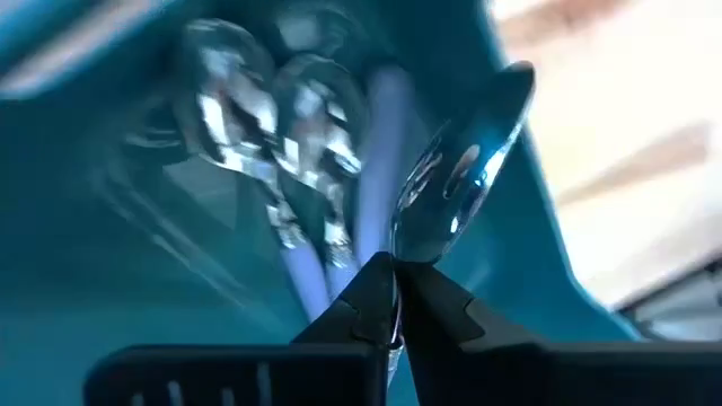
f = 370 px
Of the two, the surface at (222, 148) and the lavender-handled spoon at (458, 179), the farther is the surface at (222, 148).
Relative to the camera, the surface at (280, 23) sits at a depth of 124 mm.
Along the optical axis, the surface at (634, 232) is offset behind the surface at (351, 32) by 119 mm.
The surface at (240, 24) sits 120 mm from the camera.
